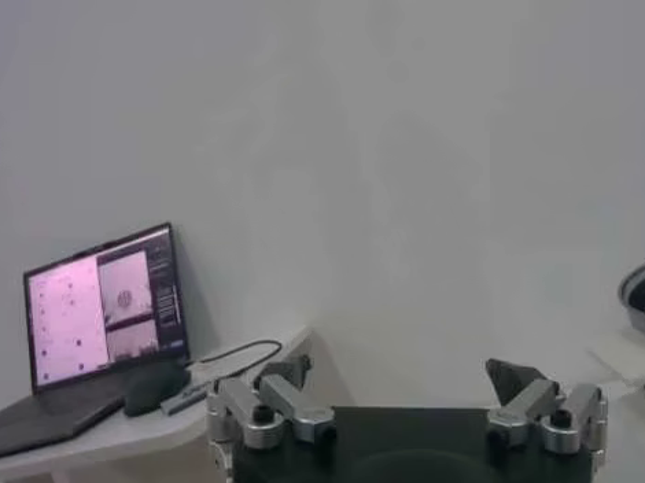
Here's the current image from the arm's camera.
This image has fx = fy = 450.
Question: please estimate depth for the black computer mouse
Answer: 23 inches

